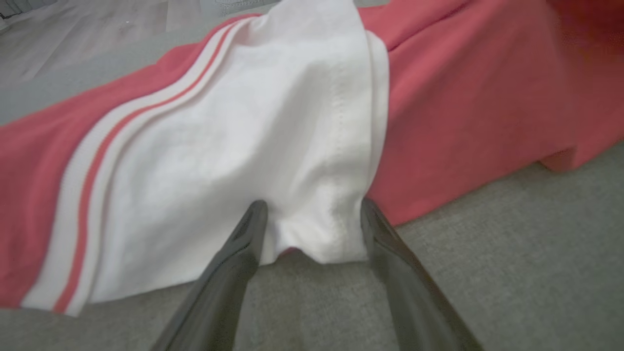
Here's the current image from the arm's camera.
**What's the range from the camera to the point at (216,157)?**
9.3 centimetres

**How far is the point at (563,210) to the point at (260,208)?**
13.6 centimetres

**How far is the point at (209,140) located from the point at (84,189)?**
4.8 centimetres

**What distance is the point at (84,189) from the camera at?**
8.4 centimetres

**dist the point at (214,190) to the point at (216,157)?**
1.3 centimetres

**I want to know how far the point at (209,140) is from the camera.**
9.5 centimetres

